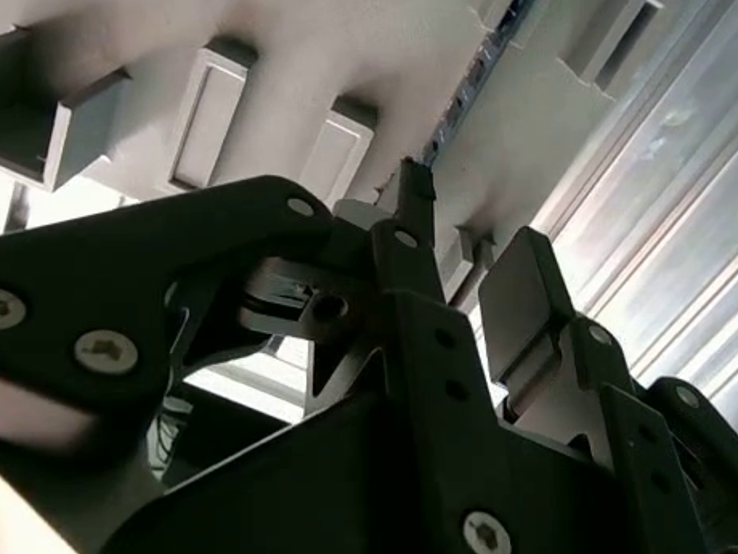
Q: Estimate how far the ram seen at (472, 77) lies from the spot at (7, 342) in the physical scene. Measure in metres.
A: 0.181 m
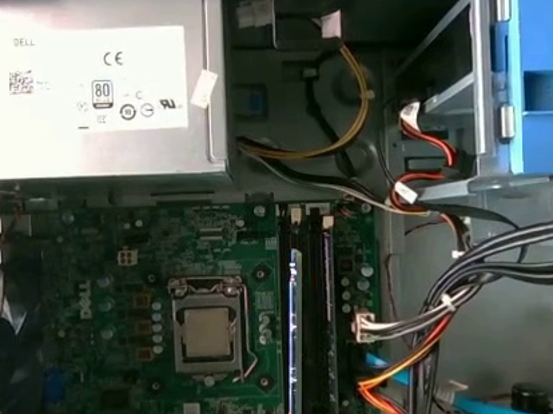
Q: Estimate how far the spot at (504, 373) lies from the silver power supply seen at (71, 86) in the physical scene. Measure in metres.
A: 0.349 m
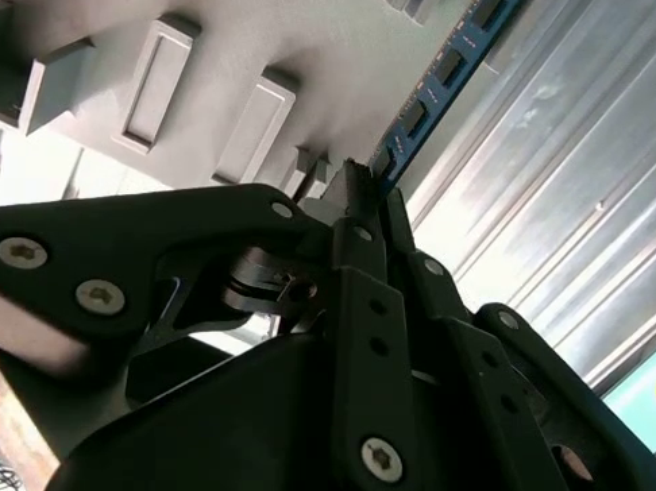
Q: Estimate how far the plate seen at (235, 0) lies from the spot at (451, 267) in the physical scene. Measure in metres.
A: 0.171 m
